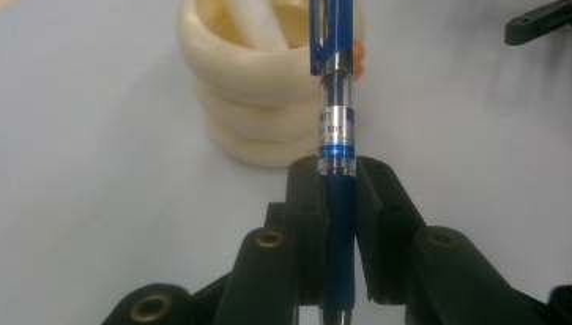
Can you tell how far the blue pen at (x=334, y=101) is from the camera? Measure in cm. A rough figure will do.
9 centimetres
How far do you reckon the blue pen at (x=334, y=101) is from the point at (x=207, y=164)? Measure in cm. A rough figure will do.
17 centimetres
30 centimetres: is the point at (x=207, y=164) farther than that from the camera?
No
